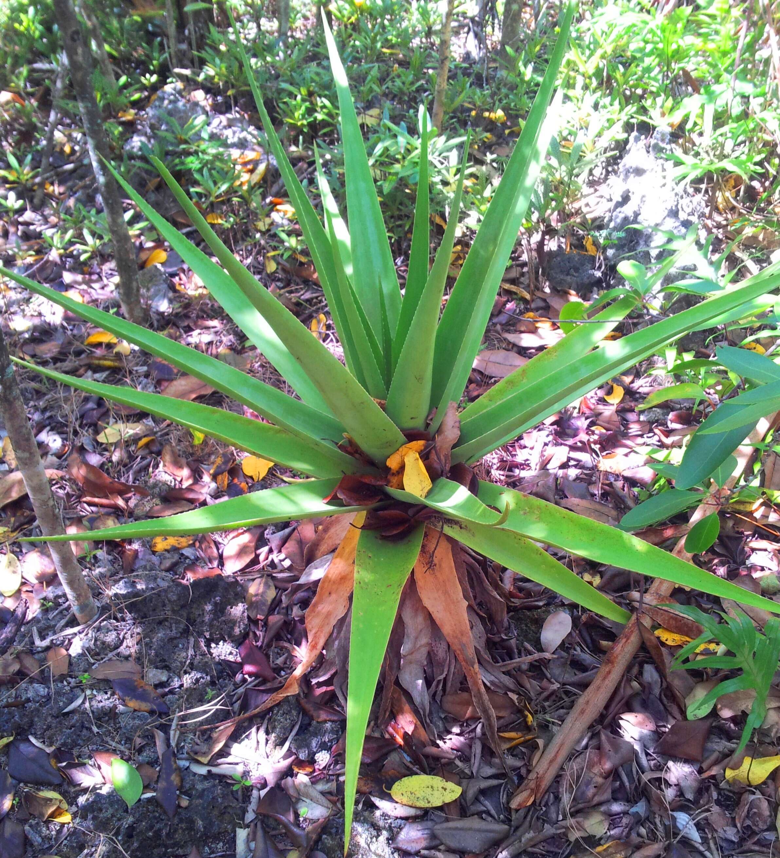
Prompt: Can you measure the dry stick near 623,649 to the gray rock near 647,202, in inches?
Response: approx. 38 inches

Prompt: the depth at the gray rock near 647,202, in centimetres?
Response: approx. 172 centimetres

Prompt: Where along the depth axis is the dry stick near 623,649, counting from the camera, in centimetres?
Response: approx. 115 centimetres

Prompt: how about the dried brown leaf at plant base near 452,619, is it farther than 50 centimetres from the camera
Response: yes

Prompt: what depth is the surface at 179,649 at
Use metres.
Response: approx. 1.25 metres

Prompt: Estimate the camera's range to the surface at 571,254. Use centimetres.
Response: approx. 177 centimetres

